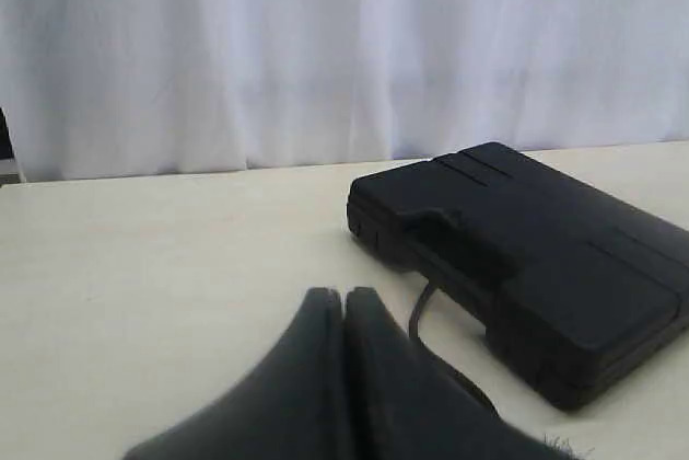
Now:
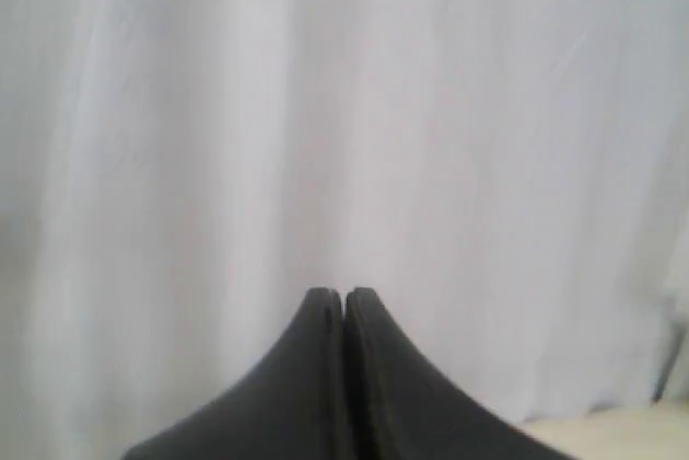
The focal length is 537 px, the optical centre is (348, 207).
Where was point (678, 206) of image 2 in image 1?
out of view
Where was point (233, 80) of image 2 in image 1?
out of view
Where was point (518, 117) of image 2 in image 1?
out of view
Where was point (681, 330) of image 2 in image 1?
out of view
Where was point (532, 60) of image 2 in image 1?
out of view
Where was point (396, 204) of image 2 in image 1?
out of view
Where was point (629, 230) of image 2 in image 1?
out of view
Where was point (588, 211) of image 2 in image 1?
out of view
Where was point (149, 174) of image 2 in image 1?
out of view
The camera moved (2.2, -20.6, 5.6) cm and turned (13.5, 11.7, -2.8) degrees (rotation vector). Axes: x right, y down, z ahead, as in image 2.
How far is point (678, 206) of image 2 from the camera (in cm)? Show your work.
Same point in image 1: out of view, so can't triangulate
Depth by eye ≈ 74.1 cm
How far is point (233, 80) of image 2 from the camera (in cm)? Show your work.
Same point in image 1: out of view, so can't triangulate
Depth by eye ≈ 46.2 cm
